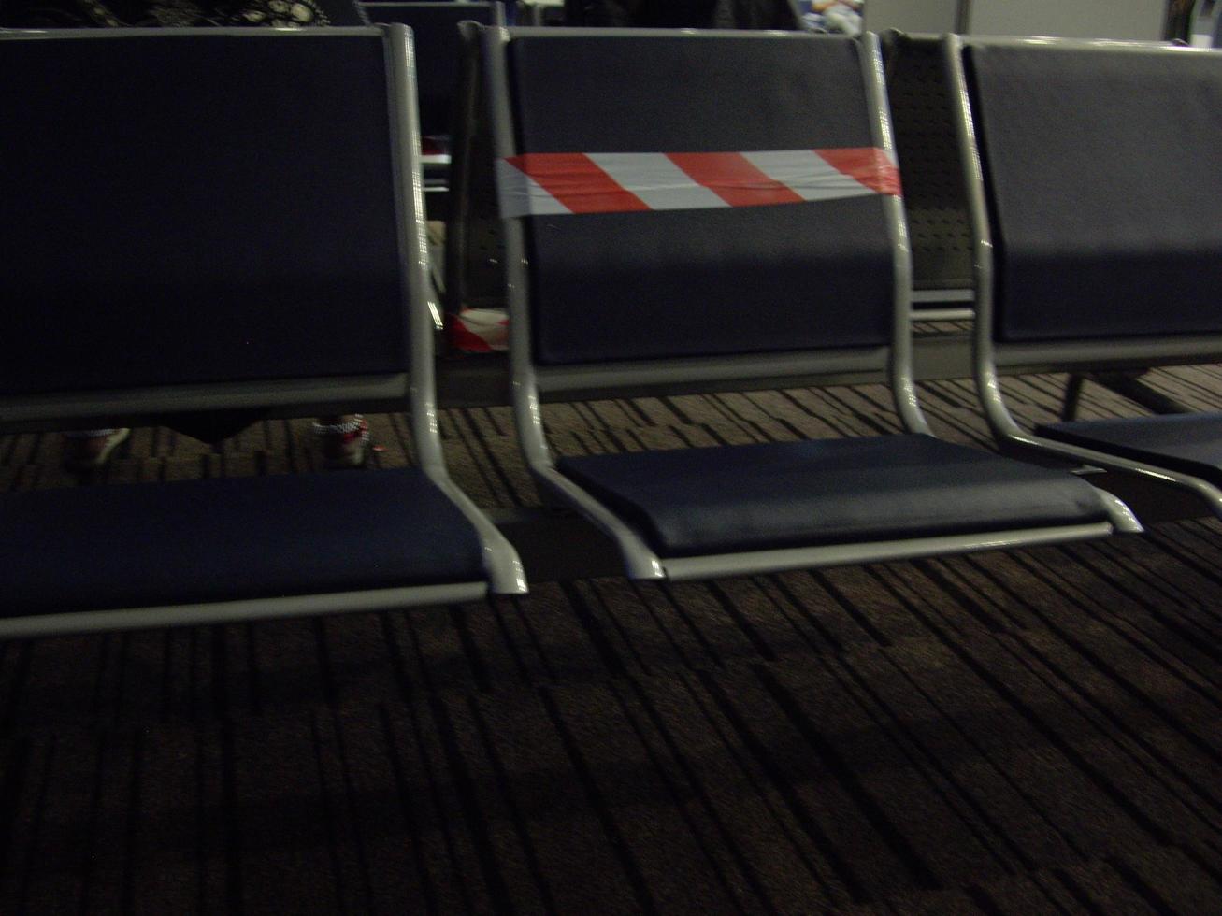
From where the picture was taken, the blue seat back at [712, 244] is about 2.43 m away.
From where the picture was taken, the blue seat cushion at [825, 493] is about 2.09 m away.
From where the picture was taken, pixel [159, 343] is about 2.27 m away.
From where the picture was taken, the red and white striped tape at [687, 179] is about 2.44 m away.
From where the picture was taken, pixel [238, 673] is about 2.58 m away.
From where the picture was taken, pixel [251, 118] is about 2.32 m away.
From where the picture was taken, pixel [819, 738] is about 2.42 m away.
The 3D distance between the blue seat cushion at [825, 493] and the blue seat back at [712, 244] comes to 0.47 m.
